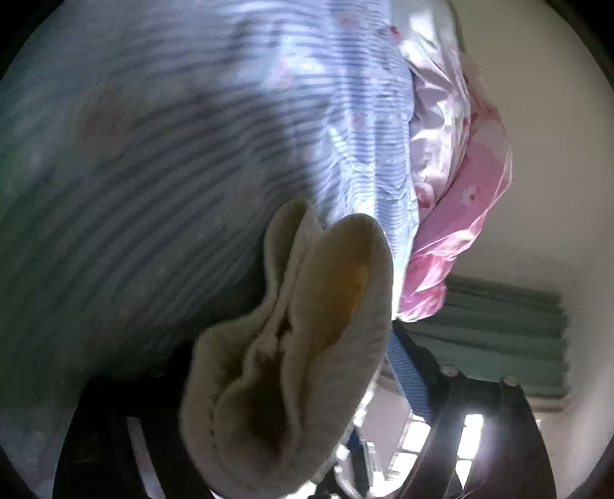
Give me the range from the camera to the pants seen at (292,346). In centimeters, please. 8 cm
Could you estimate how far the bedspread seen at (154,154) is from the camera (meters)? 0.05 m
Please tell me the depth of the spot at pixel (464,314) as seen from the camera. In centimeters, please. 171 cm
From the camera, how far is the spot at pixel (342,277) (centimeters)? 11 cm
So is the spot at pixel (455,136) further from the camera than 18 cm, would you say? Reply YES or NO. YES
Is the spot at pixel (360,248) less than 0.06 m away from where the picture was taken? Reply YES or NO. NO
